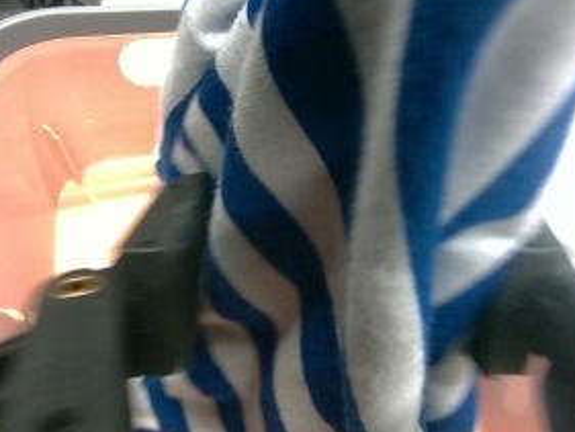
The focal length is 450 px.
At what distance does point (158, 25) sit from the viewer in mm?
203

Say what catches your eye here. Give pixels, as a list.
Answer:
- blue-and-white striped cloth [365,183]

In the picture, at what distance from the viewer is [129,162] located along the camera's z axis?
26.6cm

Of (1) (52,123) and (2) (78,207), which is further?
(2) (78,207)

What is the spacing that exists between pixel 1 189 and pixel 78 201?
0.078 meters

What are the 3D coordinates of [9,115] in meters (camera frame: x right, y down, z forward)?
(-0.118, -0.043, 0.188)

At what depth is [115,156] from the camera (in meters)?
0.259

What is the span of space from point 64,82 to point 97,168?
6.4cm

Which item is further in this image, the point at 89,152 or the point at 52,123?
the point at 89,152

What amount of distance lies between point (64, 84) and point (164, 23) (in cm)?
5.5

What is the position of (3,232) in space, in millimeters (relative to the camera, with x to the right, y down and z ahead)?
(-115, 7, 179)

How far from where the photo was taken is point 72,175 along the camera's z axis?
0.830 feet

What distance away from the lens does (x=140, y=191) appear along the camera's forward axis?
0.267 metres

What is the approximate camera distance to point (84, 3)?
1.489 meters

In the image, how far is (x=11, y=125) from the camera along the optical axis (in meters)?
0.190

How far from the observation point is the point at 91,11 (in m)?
0.191

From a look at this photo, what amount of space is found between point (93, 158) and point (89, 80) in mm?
55
